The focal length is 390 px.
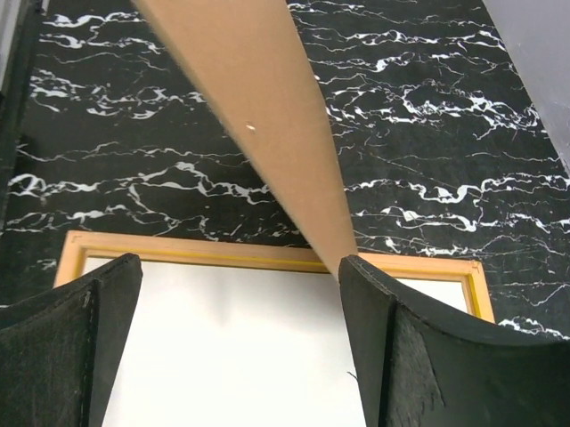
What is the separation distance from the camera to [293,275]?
1.326ft

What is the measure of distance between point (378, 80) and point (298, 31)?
138 mm

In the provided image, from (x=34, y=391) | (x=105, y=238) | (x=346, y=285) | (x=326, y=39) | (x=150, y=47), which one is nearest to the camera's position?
(x=34, y=391)

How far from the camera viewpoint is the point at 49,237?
37.1cm

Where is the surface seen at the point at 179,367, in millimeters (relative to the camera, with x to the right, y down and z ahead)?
(-97, 141, 344)

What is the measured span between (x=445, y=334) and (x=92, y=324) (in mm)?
86

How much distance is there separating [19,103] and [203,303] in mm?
326

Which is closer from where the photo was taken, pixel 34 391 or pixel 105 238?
pixel 34 391

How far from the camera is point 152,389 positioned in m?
0.33

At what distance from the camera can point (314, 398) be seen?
0.36 meters

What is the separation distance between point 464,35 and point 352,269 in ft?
2.16

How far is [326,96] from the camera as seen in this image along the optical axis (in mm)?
528

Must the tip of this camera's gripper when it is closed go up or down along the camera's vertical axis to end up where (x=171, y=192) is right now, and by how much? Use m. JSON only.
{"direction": "up", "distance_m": 0.042}

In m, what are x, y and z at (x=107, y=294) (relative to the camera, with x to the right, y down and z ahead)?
(-0.053, 0.024, 0.111)

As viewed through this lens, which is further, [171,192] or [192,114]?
[192,114]

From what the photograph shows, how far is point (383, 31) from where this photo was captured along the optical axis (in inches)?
24.11

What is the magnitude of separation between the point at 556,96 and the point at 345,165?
34.3 centimetres

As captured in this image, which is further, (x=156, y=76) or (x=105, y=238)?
(x=156, y=76)

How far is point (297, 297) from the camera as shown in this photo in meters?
0.40

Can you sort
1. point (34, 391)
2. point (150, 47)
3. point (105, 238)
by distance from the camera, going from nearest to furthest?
point (34, 391) → point (105, 238) → point (150, 47)

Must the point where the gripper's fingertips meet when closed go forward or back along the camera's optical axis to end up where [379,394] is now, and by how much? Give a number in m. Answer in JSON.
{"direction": "back", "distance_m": 0.044}

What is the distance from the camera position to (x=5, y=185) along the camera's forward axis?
1.265 feet

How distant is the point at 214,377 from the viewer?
34.7 centimetres

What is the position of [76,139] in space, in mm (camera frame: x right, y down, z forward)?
(-240, -85, 426)

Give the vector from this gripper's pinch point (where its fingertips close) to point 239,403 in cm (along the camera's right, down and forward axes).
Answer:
(-2.3, 15.2, 19.4)

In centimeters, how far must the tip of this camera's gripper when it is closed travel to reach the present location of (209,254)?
24.4

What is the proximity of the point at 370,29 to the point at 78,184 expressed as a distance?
48.1cm
